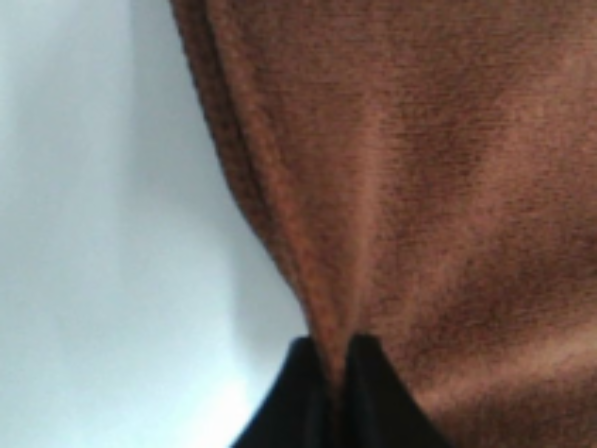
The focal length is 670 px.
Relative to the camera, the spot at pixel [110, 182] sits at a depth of 13 cm.
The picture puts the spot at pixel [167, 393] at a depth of 15 cm.
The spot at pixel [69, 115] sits 13 cm from the camera.
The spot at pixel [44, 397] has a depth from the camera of 14 cm.
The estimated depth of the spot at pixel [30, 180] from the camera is 13 cm.
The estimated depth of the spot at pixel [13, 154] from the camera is 13 cm.
